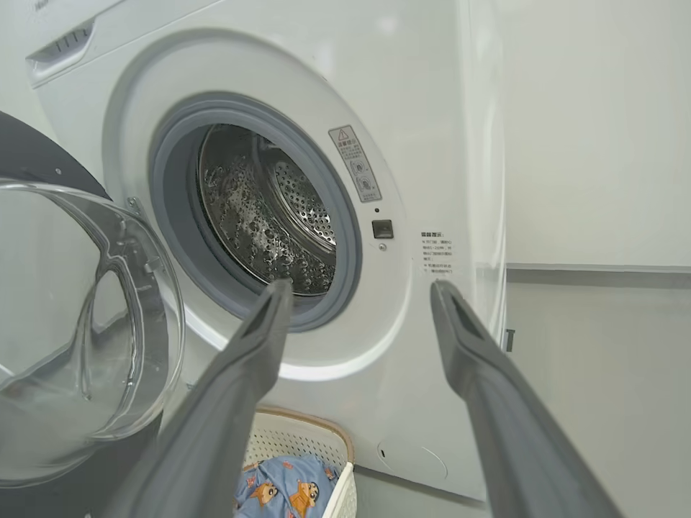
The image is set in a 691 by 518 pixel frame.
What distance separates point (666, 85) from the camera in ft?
2.33

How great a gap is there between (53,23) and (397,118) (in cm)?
43.1

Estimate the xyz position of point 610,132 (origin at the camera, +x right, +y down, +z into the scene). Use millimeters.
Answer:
(566, -271, 781)

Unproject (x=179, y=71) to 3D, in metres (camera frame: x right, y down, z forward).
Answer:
(-0.172, -0.194, 0.385)

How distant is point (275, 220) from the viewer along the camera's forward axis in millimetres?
810

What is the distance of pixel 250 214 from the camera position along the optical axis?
2.621 ft

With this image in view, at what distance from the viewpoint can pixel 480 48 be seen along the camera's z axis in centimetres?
30.8

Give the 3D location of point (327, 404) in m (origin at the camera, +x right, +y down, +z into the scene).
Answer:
(-0.028, 0.219, 0.531)

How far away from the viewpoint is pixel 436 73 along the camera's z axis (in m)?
0.28

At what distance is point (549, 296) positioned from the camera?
0.97 meters

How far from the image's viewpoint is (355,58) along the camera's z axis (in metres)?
0.30

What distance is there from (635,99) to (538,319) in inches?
20.10

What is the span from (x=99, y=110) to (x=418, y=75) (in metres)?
0.38

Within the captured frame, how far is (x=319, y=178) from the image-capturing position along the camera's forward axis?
14.92 inches

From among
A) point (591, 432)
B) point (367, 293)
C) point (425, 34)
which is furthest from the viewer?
point (591, 432)

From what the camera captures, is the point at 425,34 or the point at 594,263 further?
the point at 594,263

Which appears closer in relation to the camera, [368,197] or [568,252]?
[368,197]

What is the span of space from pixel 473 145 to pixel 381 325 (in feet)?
0.76

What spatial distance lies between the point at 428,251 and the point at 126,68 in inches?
14.68

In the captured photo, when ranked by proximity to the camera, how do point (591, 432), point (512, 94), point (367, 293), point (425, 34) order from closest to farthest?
1. point (425, 34)
2. point (367, 293)
3. point (591, 432)
4. point (512, 94)

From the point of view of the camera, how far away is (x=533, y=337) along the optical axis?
83.4cm

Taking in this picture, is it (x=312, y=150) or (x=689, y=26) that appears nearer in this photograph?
(x=312, y=150)

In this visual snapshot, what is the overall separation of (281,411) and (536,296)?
29.76 inches
